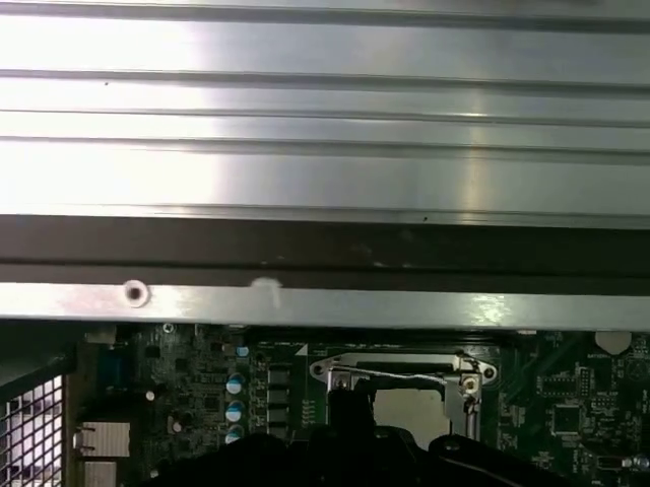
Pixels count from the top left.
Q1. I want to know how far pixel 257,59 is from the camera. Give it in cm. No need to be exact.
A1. ~24 cm.

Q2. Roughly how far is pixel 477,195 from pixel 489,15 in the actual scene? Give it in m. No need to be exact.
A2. ~0.11 m.

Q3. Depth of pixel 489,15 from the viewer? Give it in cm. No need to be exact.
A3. ~24 cm.

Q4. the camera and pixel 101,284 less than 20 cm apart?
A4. Yep.

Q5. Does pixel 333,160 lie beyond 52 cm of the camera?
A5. Nope.

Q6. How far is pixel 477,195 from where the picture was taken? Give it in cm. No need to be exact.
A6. ~25 cm.

